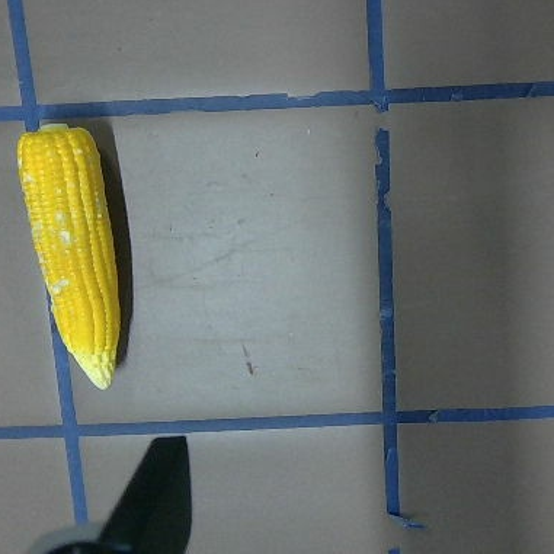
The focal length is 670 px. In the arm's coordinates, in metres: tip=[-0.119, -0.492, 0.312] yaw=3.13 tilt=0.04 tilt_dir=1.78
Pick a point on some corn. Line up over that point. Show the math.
Corn: pixel (57, 157)
Where the gripper would land: (353, 220)
Error right in the image: about -0.187 m
Error up in the image: about 0.053 m
Image right, in the arm's axes = (cos(yaw), sin(yaw)) = (cos(3.13), sin(3.13)) = (-1.000, 0.012)
Image up, in the arm's axes = (-sin(yaw), cos(yaw)) = (-0.012, -1.000)
Move = error right * image right + error up * image up = -0.187 * (-1.000, 0.012) + 0.053 * (-0.012, -1.000) = (0.186, -0.055) m
Goal = tip + move = (-0.119, -0.492) + (0.186, -0.055) = (0.067, -0.547) m
Distance to move = sqrt(0.186^2 + (-0.055)^2) = 0.194 m
Lined up before the move (within 0.02 m)? 0.194 >= 0.02, so no
